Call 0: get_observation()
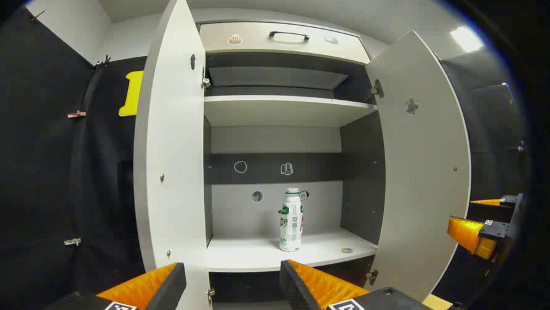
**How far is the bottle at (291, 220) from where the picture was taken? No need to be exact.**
53 cm

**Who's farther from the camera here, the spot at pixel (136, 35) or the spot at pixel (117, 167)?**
the spot at pixel (136, 35)

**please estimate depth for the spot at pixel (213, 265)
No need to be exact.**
39 cm

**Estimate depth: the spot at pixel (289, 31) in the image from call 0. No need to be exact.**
50 cm

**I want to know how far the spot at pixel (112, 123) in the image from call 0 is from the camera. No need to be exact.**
73 cm

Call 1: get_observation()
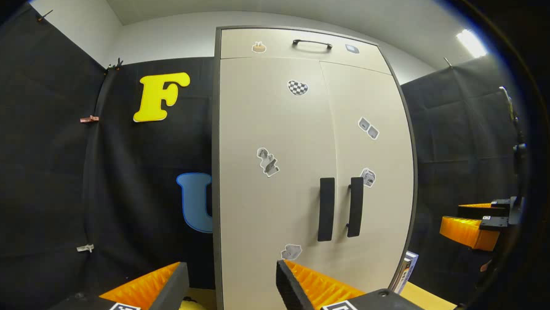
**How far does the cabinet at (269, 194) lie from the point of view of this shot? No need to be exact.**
42 cm

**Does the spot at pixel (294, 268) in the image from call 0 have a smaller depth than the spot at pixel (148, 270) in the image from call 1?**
yes

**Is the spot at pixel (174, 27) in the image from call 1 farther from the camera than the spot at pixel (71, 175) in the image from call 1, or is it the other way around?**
the spot at pixel (174, 27) in the image from call 1

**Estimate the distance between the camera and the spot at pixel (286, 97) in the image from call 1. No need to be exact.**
47 cm

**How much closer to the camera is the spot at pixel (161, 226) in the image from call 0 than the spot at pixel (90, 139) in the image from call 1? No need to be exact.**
48 cm

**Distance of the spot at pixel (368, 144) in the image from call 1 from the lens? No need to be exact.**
46 cm

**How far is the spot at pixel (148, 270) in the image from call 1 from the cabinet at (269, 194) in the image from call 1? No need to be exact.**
84 cm

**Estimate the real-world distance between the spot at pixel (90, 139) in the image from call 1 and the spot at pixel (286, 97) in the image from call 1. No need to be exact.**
93 cm

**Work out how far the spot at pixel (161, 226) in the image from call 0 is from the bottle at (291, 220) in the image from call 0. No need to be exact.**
41 cm

